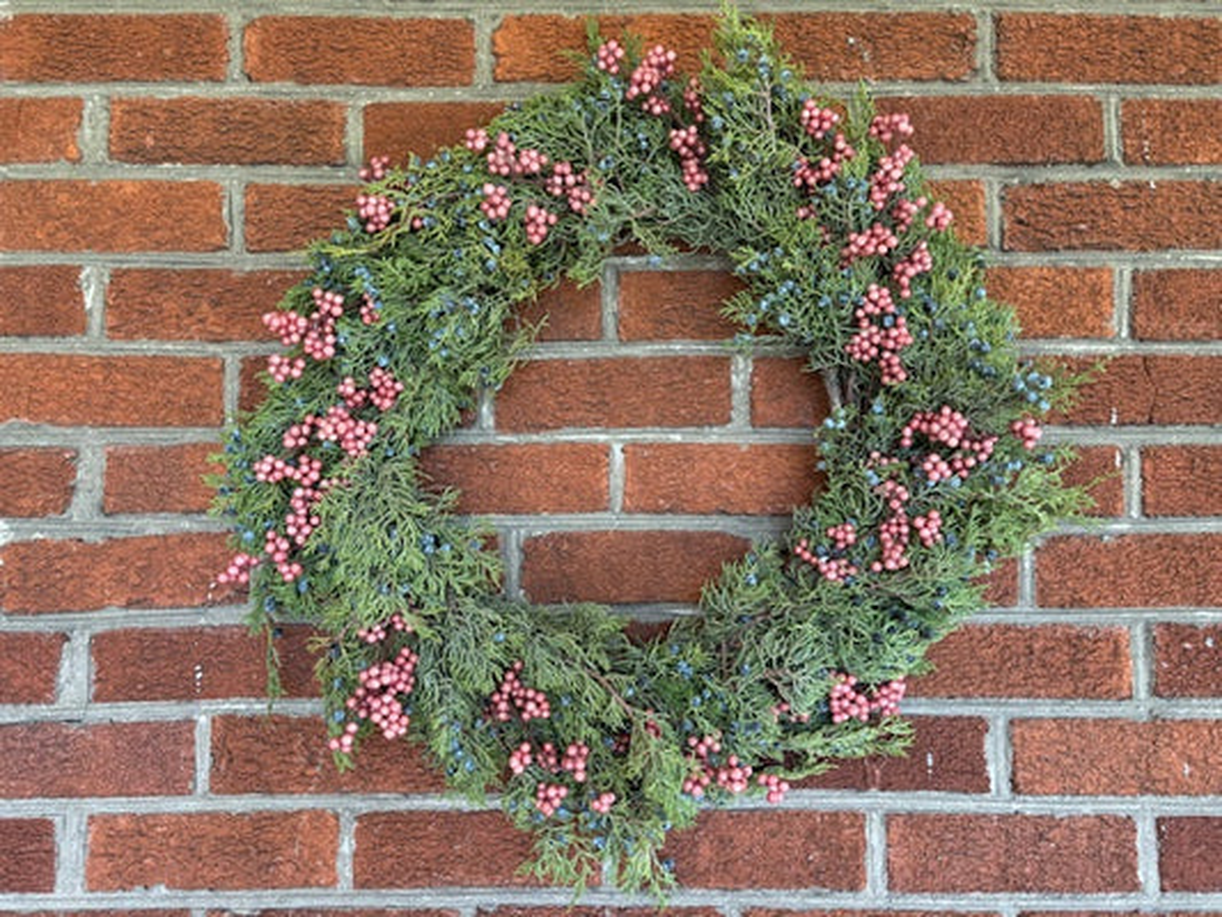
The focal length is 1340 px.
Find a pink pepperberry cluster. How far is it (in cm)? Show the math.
Pixel: (881, 335)
Opposite edges: (872, 285), (888, 383)
Size in the image = √((888 − 872)² + (383 − 285)²) = 99 px
True size ≈ 7.5 cm
Depth = focal length × true size / size in the image = 1340 × 7.5 / 99 = 101.5 cm
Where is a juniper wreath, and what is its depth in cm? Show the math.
Pixel: (776, 601)
Opposite edges: (335, 739), (920, 189)
Size in the image = √((920 − 335)² + (739 − 189)²) = 803 px
True size ≈ 61.1 cm
Depth = focal length × true size / size in the image = 1340 × 61.1 / 803 = 102.0 cm
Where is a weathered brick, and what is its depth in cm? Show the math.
Pixel: (1012, 853)
Opposite edges: (888, 851), (1136, 856)
Size in the image = √((1136 − 888)² + (856 − 851)²) = 248 px
True size ≈ 19.9 cm
Depth = focal length × true size / size in the image = 1340 × 19.9 / 248 = 107.5 cm
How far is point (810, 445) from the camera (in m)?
1.082
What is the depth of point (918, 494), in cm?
101.6
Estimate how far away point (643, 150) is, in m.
1.032
